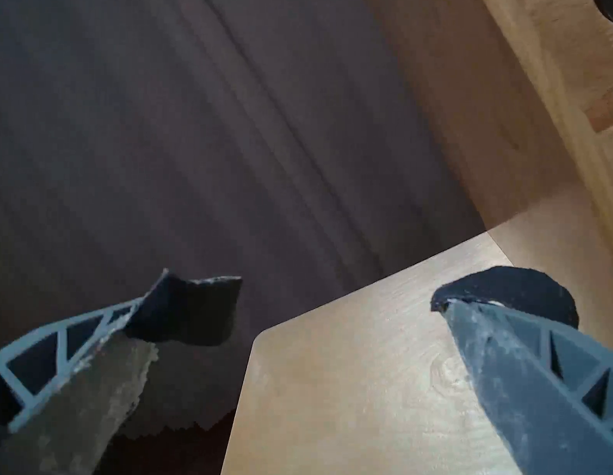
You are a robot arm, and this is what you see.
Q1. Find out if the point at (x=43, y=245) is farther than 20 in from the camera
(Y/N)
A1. Y.

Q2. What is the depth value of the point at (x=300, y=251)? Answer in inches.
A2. Around 44.7 in.

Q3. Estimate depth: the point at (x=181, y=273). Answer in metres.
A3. Around 1.210 m.

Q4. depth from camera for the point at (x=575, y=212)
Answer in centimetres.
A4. Around 16.1 cm.

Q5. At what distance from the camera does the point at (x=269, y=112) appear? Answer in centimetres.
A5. Around 95.1 cm.

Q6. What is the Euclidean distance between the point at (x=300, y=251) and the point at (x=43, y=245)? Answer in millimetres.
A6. Around 884 mm.

